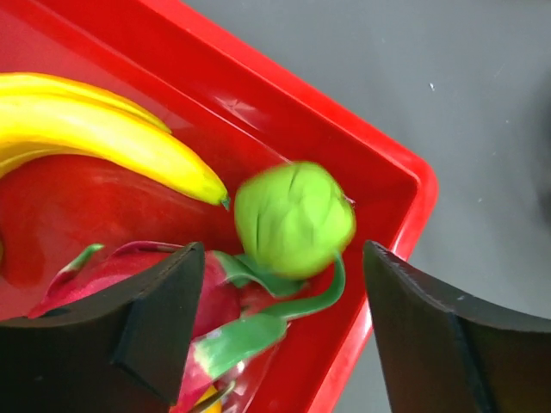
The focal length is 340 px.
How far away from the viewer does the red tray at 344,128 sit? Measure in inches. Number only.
7.4
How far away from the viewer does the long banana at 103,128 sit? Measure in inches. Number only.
6.7
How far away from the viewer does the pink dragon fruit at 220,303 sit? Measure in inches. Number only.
6.6
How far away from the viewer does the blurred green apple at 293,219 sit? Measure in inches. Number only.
7.4
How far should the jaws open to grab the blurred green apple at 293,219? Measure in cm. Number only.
6.7
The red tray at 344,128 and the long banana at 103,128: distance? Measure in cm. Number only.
12.8
